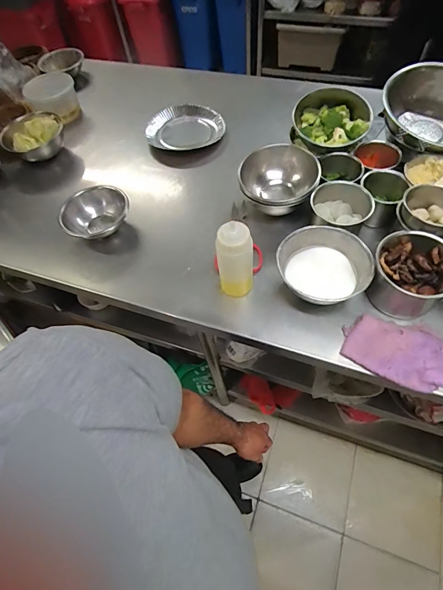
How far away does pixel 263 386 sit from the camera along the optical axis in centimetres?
113.9

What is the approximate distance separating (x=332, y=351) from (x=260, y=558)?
0.95m

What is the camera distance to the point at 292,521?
1187 millimetres

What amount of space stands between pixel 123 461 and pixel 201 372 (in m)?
0.86

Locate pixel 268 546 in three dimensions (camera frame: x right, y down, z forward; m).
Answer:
(0.161, 0.866, 1.161)

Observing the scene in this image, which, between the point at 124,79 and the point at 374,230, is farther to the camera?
the point at 124,79

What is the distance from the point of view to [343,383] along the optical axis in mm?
867

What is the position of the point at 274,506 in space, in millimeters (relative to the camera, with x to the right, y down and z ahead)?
(189, 761, 1212)

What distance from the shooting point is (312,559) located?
1124mm

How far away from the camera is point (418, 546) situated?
115.0 centimetres

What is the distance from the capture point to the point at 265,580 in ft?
3.64

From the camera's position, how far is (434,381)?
55.5 cm

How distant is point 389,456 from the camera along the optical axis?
4.091 ft

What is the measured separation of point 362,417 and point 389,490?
0.38m

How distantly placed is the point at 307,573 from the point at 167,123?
147.8cm

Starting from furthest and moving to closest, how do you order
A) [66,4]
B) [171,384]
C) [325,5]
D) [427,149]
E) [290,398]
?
[66,4] → [325,5] → [290,398] → [427,149] → [171,384]

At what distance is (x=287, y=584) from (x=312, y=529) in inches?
7.02

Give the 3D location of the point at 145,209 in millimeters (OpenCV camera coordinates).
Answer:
(-196, -220, 867)

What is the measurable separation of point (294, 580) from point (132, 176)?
4.456ft

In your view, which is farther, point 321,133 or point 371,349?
point 321,133

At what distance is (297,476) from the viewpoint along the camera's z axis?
1247 millimetres

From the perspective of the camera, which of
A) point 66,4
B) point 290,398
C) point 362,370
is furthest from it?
point 66,4

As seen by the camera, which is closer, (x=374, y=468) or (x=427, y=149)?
(x=427, y=149)
